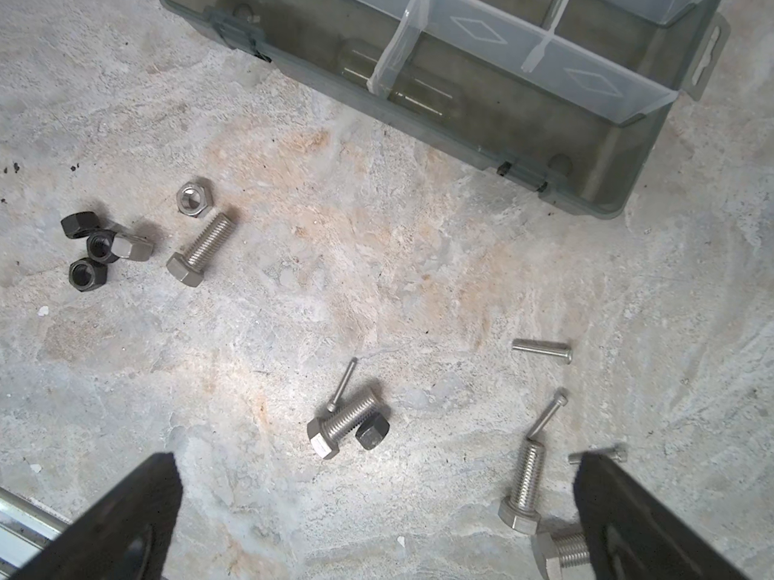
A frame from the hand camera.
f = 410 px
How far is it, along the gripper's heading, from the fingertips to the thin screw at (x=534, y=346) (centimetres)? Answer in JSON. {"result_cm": 14.9}
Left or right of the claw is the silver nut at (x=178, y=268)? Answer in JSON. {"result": "left"}
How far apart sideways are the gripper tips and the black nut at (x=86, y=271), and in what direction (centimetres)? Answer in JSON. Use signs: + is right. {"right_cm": -21.0}
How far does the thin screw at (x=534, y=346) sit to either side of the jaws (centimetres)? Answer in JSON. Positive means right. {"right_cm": 10.8}
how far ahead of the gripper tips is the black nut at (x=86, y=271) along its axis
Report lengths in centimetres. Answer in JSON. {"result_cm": 20.0}
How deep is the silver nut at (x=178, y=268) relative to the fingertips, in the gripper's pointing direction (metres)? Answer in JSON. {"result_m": 0.176}
